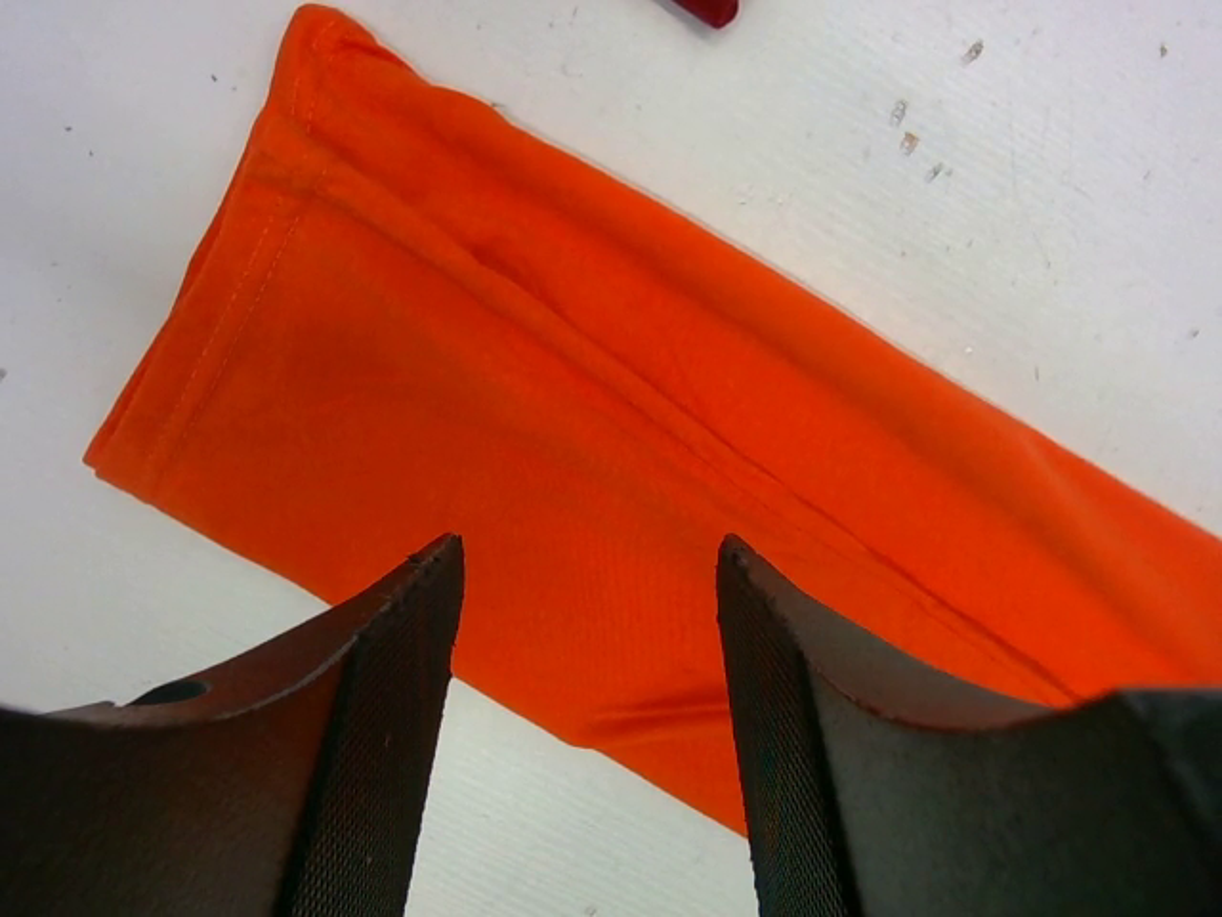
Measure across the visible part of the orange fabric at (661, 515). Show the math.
Real span ≈ 18.3 cm
Endpoints: (543, 725), (793, 284)
Span in the image = sqrt((793 - 543)^2 + (725 - 284)^2) = 507 px
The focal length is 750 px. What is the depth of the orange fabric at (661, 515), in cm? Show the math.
Depth = focal length * real span / span in the image = 750 * 18.3 / 507 = 27.1 cm
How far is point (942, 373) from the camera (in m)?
0.272
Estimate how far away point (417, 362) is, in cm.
24.9
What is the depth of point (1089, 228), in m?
0.270
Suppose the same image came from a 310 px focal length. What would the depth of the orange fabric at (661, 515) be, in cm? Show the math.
Depth = focal length * real span / span in the image = 310 * 18.3 / 507 = 11.2 cm
